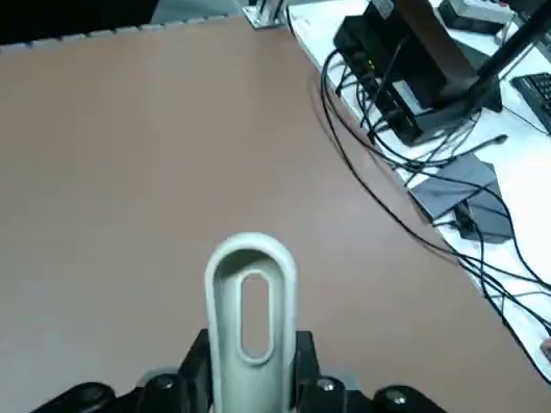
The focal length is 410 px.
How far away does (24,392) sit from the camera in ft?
1.249

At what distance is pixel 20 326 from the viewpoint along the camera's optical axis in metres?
0.405

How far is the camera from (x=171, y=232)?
0.506 meters

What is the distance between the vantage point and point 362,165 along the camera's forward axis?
2.181 feet

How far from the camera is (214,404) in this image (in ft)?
0.452

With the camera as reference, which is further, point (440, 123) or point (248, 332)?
point (440, 123)

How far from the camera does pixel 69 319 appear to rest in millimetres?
423

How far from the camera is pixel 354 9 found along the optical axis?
0.863 m

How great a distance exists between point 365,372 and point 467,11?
870 mm

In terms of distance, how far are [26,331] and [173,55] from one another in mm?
445

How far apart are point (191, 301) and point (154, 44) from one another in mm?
412

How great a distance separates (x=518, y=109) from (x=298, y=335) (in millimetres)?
981

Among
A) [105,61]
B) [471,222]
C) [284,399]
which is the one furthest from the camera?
[471,222]

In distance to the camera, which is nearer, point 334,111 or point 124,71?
point 124,71

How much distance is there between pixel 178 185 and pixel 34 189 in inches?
6.59

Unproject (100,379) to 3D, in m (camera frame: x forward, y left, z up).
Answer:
(0.407, 0.179, -0.177)

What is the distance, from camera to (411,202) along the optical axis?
66.4 cm

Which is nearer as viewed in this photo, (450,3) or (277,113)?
(277,113)

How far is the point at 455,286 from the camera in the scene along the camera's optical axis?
61.4cm

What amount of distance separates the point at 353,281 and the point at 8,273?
41.5 centimetres

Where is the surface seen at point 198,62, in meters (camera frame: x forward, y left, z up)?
(0.653, 0.123, 0.229)

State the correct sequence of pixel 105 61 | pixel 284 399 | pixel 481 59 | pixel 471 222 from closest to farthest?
pixel 284 399 < pixel 105 61 < pixel 471 222 < pixel 481 59

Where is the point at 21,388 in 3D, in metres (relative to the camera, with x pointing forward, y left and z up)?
(0.382, 0.245, -0.176)
